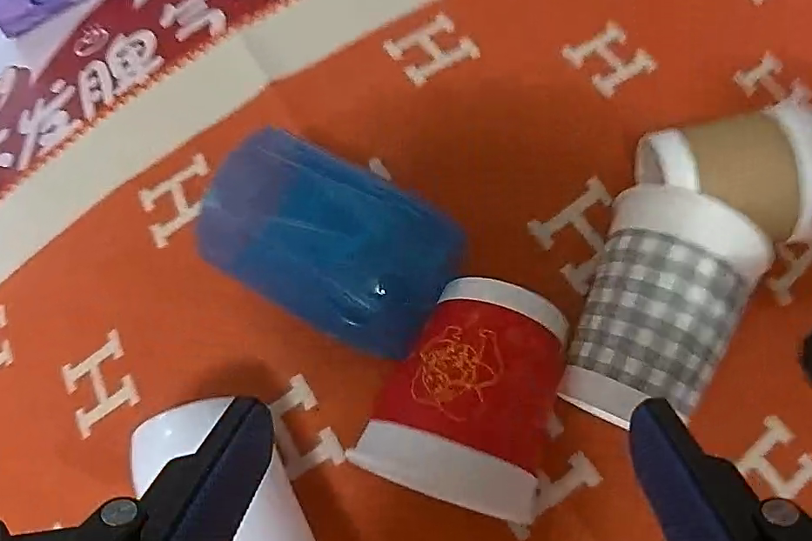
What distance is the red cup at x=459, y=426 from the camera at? I'd say 17 centimeters.
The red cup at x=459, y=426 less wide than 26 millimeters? no
